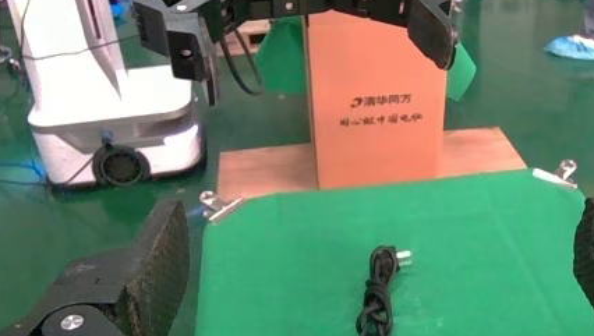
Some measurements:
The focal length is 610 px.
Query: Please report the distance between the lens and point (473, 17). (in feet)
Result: About 10.8 ft.
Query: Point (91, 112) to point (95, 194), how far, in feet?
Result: About 1.0 ft.
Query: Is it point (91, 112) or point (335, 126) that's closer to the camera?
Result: Point (335, 126).
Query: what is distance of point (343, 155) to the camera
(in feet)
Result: About 6.2 ft.
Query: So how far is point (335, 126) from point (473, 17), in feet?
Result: About 6.0 ft.
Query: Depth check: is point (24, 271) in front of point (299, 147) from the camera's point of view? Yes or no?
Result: Yes.
